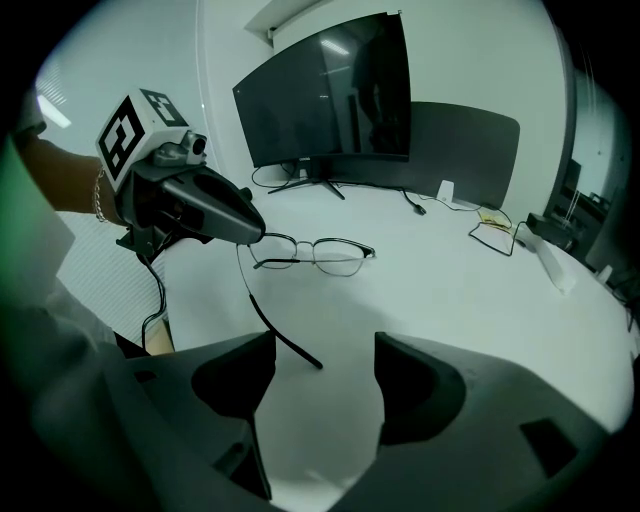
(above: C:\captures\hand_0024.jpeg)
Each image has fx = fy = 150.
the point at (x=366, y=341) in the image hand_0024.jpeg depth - 12.2 centimeters
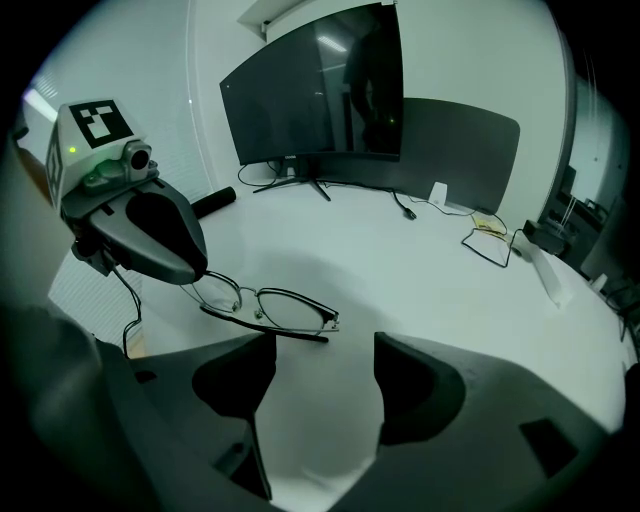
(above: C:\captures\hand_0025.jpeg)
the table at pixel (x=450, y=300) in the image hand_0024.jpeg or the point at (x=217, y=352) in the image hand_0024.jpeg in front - The point at (x=217, y=352) in the image hand_0024.jpeg
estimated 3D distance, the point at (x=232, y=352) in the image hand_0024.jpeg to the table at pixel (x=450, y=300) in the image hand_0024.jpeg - 19.7 centimeters
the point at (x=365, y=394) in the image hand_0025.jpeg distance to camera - 8.8 centimeters
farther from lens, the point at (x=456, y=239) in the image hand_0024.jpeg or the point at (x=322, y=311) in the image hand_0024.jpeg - The point at (x=456, y=239) in the image hand_0024.jpeg
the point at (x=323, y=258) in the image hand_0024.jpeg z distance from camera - 21.8 centimeters
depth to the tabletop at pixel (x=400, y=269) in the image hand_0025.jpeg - 18.1 centimeters
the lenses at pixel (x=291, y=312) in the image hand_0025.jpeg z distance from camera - 15.1 centimeters
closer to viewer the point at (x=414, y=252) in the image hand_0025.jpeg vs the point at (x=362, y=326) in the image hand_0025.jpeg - The point at (x=362, y=326) in the image hand_0025.jpeg
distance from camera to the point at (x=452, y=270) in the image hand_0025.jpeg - 16.8 centimeters
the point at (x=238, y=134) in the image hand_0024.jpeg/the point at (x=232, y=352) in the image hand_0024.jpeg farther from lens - The point at (x=238, y=134) in the image hand_0024.jpeg
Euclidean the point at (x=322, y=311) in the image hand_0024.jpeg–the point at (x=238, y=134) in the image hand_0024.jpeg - 97.4 centimeters
